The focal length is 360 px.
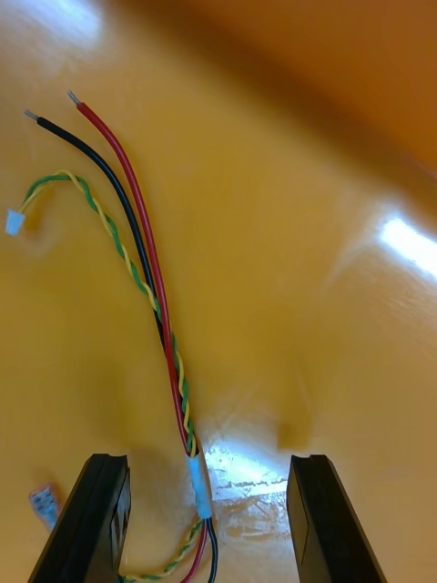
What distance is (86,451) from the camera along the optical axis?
4.51 inches

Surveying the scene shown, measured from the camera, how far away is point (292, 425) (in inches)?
4.28

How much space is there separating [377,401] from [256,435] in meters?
0.04

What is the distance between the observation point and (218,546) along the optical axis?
0.12 meters

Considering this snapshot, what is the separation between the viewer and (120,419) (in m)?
0.11

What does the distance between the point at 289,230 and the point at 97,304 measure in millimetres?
56

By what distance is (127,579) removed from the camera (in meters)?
0.13

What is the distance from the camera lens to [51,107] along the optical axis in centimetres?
8.6

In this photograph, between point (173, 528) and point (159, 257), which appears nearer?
point (159, 257)

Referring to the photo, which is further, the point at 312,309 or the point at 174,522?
the point at 174,522

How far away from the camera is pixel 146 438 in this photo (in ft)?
0.37

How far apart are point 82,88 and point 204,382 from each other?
3.27 inches

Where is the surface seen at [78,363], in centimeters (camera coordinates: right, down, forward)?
(-3.9, 2.1, 10.6)

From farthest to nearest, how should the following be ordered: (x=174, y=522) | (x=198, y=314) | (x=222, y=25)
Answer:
(x=174, y=522)
(x=198, y=314)
(x=222, y=25)

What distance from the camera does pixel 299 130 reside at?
0.281ft

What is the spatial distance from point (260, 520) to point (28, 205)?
0.12m

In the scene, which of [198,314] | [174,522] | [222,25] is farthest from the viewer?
[174,522]

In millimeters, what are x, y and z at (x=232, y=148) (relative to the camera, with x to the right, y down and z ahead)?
(5, -35, 87)

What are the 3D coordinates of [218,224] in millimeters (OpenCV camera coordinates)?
(2, -17, 93)

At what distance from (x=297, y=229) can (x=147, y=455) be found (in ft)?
0.27

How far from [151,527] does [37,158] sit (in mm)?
122

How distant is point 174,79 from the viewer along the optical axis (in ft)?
0.28
